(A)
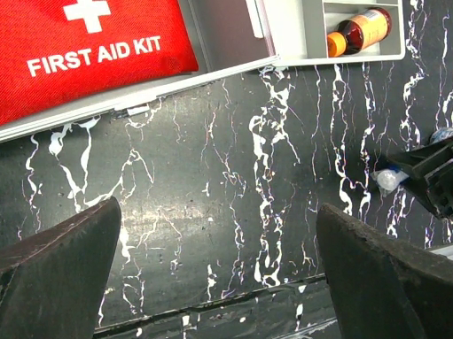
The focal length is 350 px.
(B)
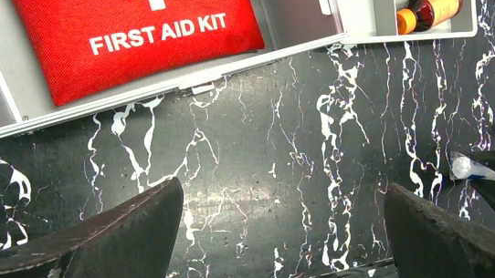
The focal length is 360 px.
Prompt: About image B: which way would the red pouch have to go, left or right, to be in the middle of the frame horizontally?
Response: right

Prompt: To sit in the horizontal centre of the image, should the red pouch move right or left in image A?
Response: right

